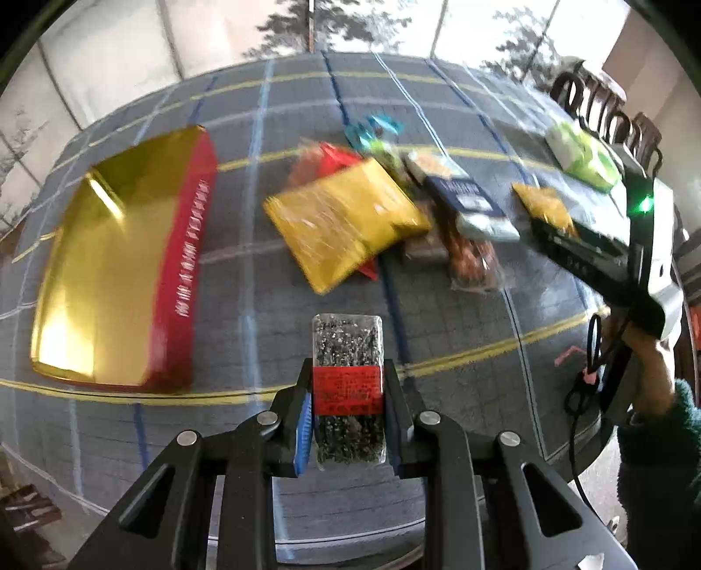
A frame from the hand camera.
* **range the surface at x=394, y=70 to the surface at x=365, y=247:** 42 cm.
* **the surface at x=313, y=159–the surface at x=511, y=388 distance:** 25 cm.
* **depth at the surface at x=313, y=159:** 21 cm.
* **shallower of the surface at x=323, y=528 and the surface at x=280, y=426:** The surface at x=280, y=426.
